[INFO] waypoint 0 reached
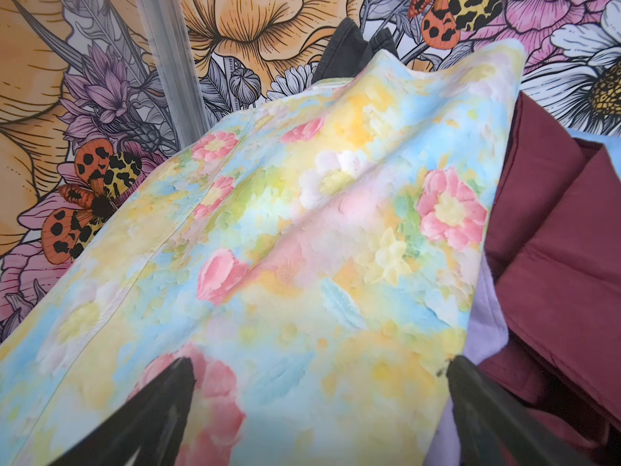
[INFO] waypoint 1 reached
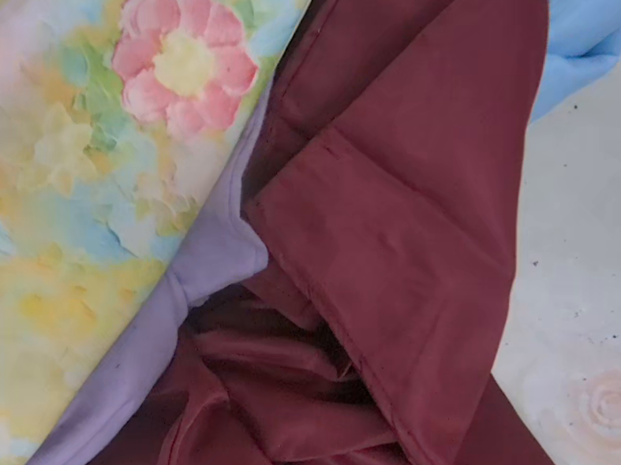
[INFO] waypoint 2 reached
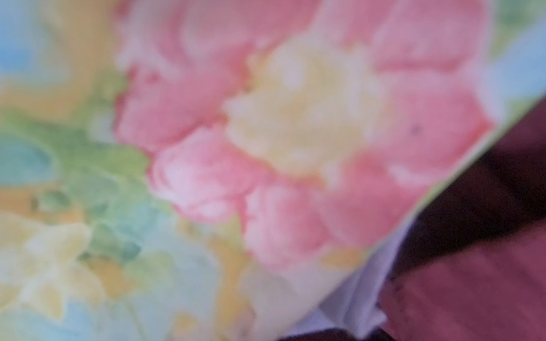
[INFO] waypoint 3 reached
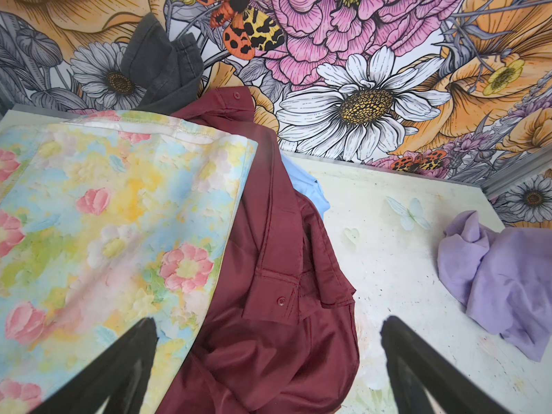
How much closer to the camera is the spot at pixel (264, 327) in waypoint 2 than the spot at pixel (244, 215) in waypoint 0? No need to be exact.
100 millimeters
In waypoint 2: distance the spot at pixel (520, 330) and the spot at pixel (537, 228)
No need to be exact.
~25 millimeters
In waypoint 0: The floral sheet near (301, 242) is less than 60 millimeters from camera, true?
no
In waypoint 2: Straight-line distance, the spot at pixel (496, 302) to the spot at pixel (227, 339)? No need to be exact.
~61 millimeters
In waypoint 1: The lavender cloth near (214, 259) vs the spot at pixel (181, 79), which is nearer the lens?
the spot at pixel (181, 79)
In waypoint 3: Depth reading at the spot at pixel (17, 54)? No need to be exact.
~326 millimeters
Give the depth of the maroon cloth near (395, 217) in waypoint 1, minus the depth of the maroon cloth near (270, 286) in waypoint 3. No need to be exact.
-87 millimeters
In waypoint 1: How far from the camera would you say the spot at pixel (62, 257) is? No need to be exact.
~171 millimeters
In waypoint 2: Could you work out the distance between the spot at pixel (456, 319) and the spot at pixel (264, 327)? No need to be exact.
~51 millimeters
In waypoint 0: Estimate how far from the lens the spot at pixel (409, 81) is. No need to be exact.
~202 millimeters
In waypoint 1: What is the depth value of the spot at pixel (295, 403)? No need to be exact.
~221 millimeters
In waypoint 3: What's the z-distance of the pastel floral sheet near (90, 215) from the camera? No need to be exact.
~233 millimeters
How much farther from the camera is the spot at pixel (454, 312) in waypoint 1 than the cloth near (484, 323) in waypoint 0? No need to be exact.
70 millimeters
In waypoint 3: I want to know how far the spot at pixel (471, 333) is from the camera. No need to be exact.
~442 millimeters
